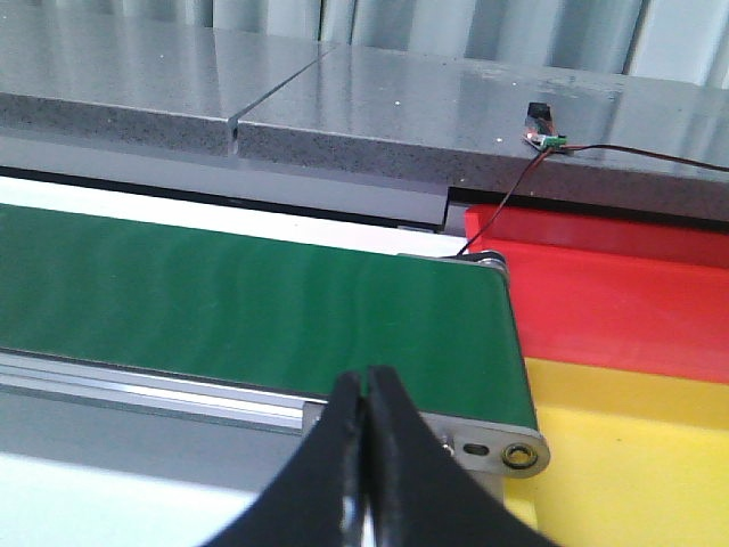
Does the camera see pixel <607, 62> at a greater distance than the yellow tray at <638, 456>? yes
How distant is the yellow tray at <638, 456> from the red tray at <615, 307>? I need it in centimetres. 17.6 cm
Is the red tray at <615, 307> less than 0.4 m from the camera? no
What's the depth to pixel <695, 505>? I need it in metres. 0.310 m
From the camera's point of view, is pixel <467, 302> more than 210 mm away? yes
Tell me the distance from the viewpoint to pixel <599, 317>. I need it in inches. 18.5 in
